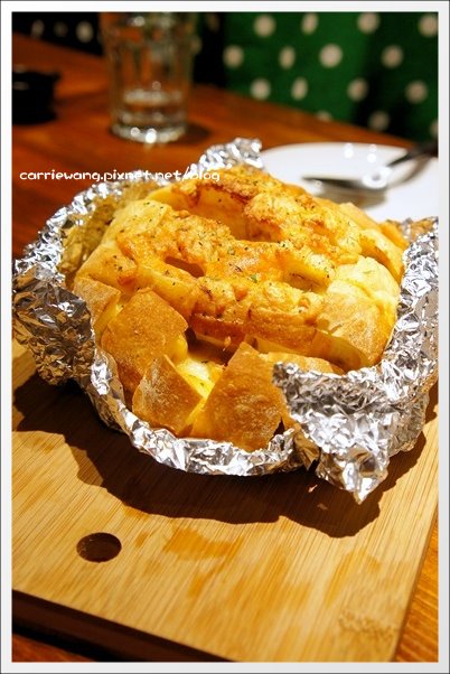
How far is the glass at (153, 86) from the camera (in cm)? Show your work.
Edge pixels: (147, 12), (147, 144)
Real size ≈ 10.7 cm
Apparent size = 144 − 12 = 132 px
Focal length ≈ 840 px
Distance = focal length × real size ÷ apparent size = 840 × 10.7 ÷ 132 = 68.1 cm
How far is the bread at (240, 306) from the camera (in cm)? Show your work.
Edge pixels: (72, 289), (400, 289)
Real size ≈ 15.0 cm
Apparent size = 400 − 72 = 328 px
Distance = focal length × real size ÷ apparent size = 840 × 15.0 ÷ 328 = 38.4 cm
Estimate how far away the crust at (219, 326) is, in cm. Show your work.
Edge pixels: (72, 286), (400, 286)
Real size ≈ 15.0 cm
Apparent size = 400 − 72 = 328 px
Distance = focal length × real size ÷ apparent size = 840 × 15.0 ÷ 328 = 38.4 cm
